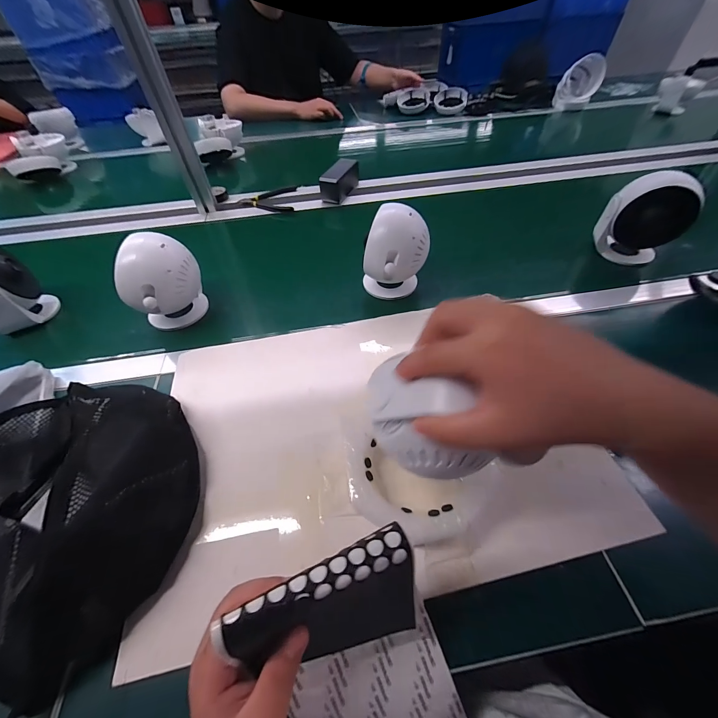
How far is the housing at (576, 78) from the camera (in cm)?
112.6
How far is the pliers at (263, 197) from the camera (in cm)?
76.2
